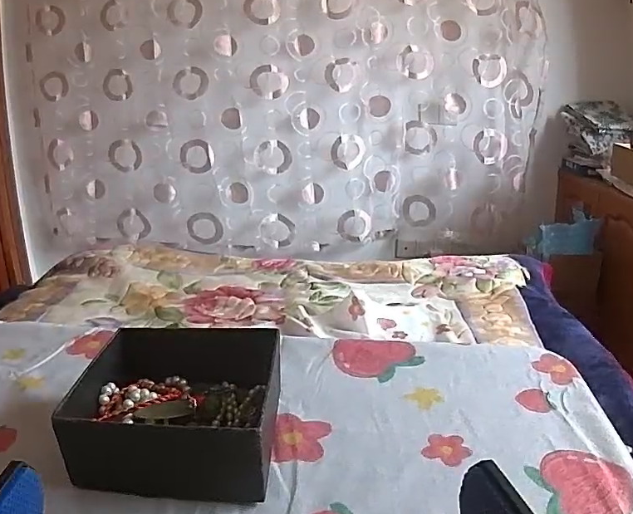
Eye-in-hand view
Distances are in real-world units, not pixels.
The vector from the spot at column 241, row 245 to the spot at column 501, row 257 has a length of 1.2 m.
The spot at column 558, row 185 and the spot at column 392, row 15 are 1.0 m apart.
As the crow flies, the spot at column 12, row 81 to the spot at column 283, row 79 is 1.3 m.
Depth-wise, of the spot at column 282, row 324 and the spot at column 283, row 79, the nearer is the spot at column 282, row 324.
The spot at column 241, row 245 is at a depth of 2.2 m.
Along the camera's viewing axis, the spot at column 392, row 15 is 1.9 m out.
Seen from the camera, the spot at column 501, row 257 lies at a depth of 1.4 m.
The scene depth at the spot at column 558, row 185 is 2.1 m.
